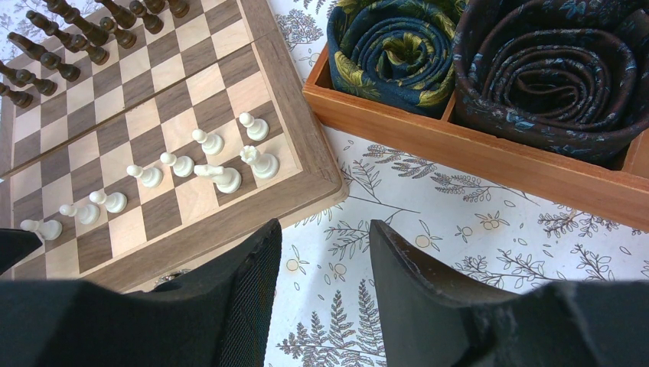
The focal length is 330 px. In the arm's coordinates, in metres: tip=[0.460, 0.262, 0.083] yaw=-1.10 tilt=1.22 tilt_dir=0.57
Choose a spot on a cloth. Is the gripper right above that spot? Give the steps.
Cloth: at (550, 55)
Spot straight below the gripper: (358, 251)
Error right in the picture: about 0.120 m
Error up in the picture: about 0.096 m
Picture right, in the arm's axes = (cos(yaw), sin(yaw)) = (cos(-1.10), sin(-1.10)) = (0.454, -0.891)
Picture up, in the arm's axes = (-sin(yaw), cos(yaw)) = (0.891, 0.454)
Move = error right * picture right + error up * picture up = 0.120 * (0.454, -0.891) + 0.096 * (0.891, 0.454) = (0.140, -0.063) m
Goal = tip + move = (0.460, 0.262) + (0.140, -0.063) = (0.600, 0.199) m
Distance to move = sqrt(0.140^2 + (-0.063)^2) = 0.154 m
Lined up (within 0.02 m)? 0.154 >= 0.02, so no
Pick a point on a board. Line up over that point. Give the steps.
Board: at (228, 78)
Spot straight below the gripper: (358, 251)
Error right in the picture: about -0.093 m
Error up in the picture: about 0.133 m
Picture right, in the arm's axes = (cos(yaw), sin(yaw)) = (cos(-1.10), sin(-1.10)) = (0.454, -0.891)
Picture up, in the arm's axes = (-sin(yaw), cos(yaw)) = (0.891, 0.454)
Move = error right * picture right + error up * picture up = -0.093 * (0.454, -0.891) + 0.133 * (0.891, 0.454) = (0.076, 0.143) m
Goal = tip + move = (0.460, 0.262) + (0.076, 0.143) = (0.536, 0.405) m
Distance to move = sqrt(0.076^2 + 0.143^2) = 0.162 m
Lined up to begin with (within 0.02 m)? 0.162 >= 0.02, so no
